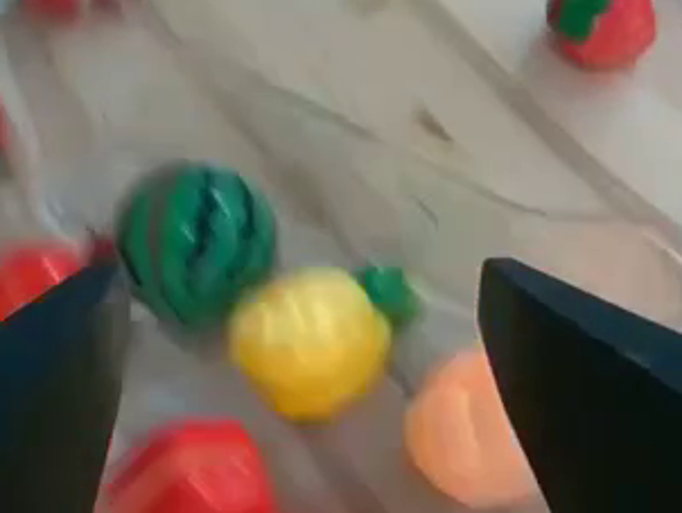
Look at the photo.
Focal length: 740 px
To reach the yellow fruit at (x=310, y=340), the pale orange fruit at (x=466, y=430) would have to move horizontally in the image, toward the left.
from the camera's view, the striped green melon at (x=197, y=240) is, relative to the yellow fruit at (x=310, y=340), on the left.
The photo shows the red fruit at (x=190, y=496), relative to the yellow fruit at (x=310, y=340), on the left.
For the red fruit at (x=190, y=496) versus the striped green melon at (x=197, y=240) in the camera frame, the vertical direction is down.
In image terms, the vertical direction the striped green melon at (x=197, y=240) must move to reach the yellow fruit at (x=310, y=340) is down.
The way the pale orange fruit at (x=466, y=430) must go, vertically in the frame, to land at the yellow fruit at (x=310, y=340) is up.
